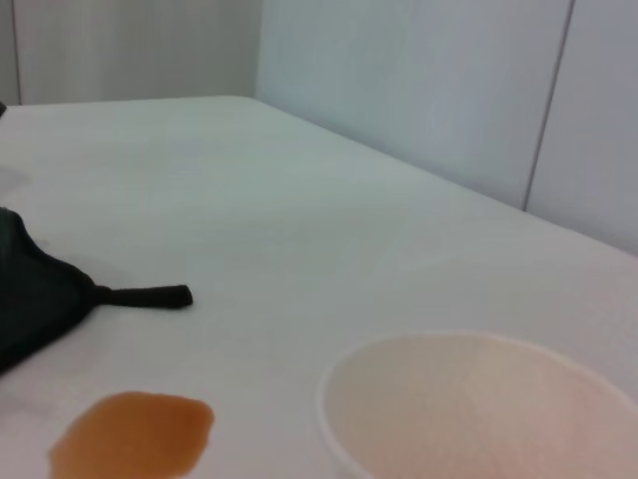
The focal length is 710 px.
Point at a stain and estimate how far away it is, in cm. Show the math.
Position in the image: (134, 434)
Edge pixels: (64, 435), (208, 435)
Size in pixels = 208 - 64 = 144 px
Actual size ≈ 5.1 cm
Distance = focal length · actual size / size in pixels = 710 · 5.1 / 144 = 25.1 cm
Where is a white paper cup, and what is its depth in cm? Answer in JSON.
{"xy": [430, 405], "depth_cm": 28.7}
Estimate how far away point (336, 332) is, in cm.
34.0
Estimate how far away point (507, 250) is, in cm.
46.0
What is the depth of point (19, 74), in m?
1.616
